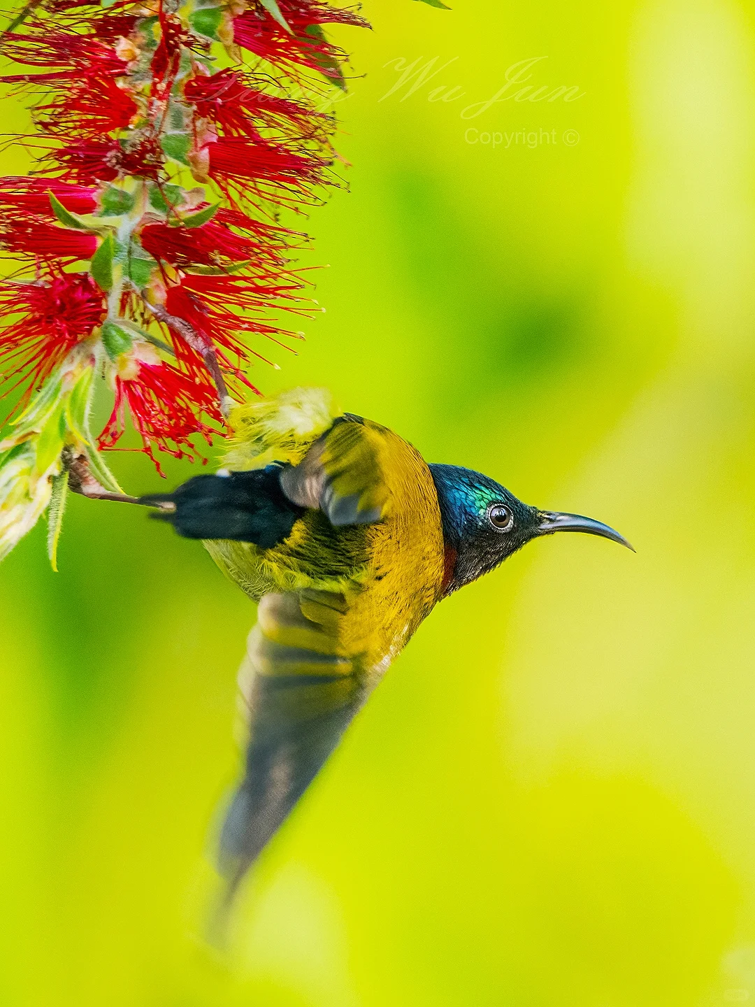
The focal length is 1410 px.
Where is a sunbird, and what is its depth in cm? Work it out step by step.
Pixel: (333, 574)
Edge pixels: (228, 888), (386, 429)
Apparent size = √((386 − 228)² + (888 − 429)²) = 485 px
Real size ≈ 8.3 cm
Distance from the camera = focal length × real size ÷ apparent size = 1410 × 8.3 ÷ 485 = 24.1 cm
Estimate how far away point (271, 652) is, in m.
0.22
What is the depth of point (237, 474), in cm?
24.7
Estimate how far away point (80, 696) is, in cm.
35.2
